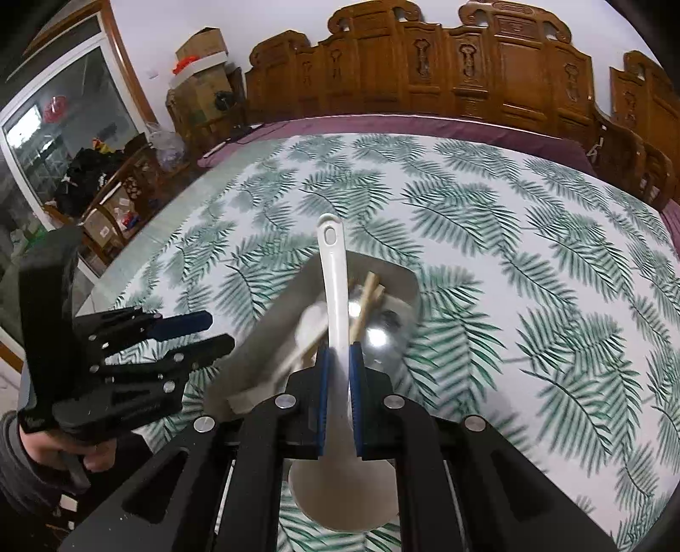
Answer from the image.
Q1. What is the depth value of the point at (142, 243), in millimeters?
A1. 588 mm.

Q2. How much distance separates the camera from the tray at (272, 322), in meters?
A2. 0.252 m.

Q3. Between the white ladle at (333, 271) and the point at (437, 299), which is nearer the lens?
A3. The white ladle at (333, 271).

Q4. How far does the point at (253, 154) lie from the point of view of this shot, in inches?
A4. 29.7 in.

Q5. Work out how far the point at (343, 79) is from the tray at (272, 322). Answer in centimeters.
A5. 143.8 cm.

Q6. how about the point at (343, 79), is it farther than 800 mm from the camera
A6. Yes.

